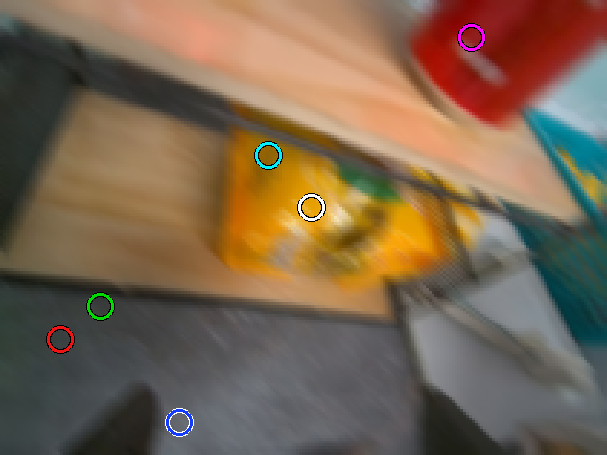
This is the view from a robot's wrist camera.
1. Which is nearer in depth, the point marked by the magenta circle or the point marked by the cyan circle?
the point marked by the magenta circle
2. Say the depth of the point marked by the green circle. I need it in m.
0.188 meters
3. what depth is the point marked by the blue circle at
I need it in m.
0.180 meters
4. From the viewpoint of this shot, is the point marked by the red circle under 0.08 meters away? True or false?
false
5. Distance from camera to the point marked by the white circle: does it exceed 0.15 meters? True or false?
true
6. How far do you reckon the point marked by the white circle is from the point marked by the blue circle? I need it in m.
0.150 meters
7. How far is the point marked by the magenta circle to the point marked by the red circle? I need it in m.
0.254 meters
